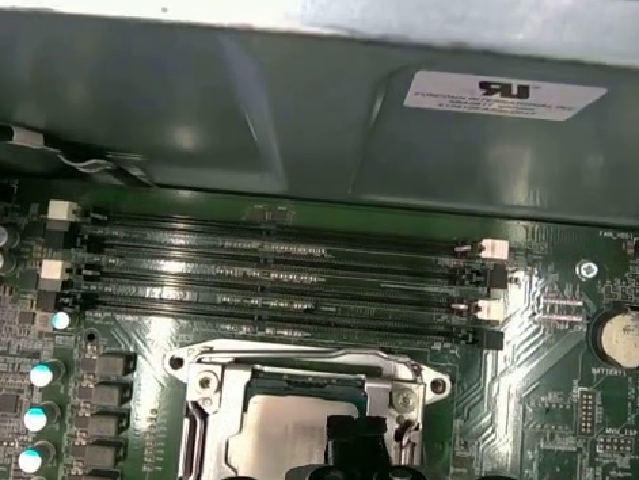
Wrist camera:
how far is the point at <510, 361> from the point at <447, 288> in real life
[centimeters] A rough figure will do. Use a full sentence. The vector from the point at <447, 288> to the point at <510, 361> has a length of 4 cm.
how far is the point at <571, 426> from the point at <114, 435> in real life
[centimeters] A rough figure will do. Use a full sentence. The vector from the point at <114, 435> to the point at <571, 426> has a length of 16 cm.
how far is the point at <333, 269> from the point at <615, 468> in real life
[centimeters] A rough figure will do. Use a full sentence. The vector from the point at <615, 468> to the point at <333, 269> has a length of 12 cm.
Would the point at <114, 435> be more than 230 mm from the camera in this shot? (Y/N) N
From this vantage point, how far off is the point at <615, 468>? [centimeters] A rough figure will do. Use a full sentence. The range from the camera to the point at <615, 468> is 19 cm.
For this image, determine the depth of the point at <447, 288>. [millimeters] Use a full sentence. The point at <447, 288> sits 193 mm from the camera.
